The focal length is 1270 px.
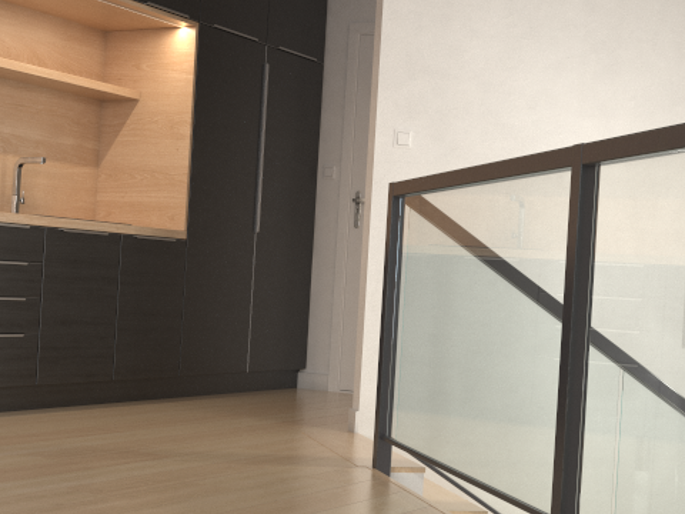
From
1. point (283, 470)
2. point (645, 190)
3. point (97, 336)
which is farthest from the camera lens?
point (97, 336)

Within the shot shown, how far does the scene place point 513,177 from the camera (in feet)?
11.1

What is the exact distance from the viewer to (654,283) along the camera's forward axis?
260 cm

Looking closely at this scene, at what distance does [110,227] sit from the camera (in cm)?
589

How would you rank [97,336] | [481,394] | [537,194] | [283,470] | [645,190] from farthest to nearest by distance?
[97,336] → [283,470] → [481,394] → [537,194] → [645,190]

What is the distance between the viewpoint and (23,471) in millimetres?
3921

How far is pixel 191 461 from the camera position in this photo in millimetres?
4323

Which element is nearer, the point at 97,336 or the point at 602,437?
the point at 602,437

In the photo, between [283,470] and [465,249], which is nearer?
[465,249]

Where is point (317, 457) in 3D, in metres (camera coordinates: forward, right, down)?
(4.60, -0.09, 0.73)

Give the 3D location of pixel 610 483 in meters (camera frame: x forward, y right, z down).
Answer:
(2.73, 0.58, 0.49)

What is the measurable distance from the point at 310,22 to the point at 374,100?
1.98 meters

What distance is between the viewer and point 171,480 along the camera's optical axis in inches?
154

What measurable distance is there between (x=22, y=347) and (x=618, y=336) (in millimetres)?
3354

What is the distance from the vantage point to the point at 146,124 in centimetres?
653

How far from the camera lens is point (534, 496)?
3.11 m

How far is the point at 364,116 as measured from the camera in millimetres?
7286

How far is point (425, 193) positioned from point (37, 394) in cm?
234

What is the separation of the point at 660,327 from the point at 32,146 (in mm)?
4348

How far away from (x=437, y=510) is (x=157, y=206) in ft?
10.5

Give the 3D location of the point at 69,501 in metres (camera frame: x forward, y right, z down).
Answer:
(3.47, -0.75, 0.67)

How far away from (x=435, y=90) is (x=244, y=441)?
173cm

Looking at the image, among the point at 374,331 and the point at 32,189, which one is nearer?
the point at 374,331
